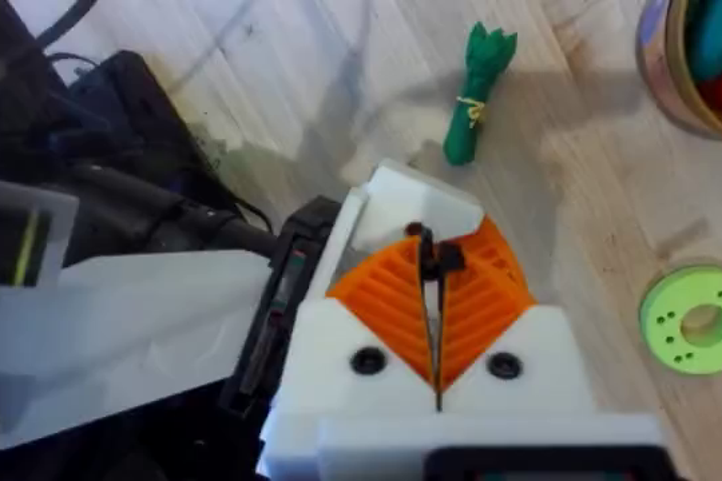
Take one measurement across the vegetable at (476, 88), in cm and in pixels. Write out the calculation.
Actual size ≈ 9.7 cm
Edges: (452, 163), (496, 29)
Apparent size = sqrt((496 - 452)^2 + (163 - 29)^2) = 141 px
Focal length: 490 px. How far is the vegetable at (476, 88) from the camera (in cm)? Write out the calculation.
Distance from the camera = focal length * actual size / apparent size = 490 * 9.7 / 141 = 33.7 cm
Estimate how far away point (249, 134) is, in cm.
39.7
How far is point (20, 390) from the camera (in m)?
0.142
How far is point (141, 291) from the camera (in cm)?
16.9
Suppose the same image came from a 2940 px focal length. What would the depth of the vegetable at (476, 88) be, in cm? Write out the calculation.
Distance from the camera = focal length * actual size / apparent size = 2940 * 9.7 / 141 = 202.3 cm
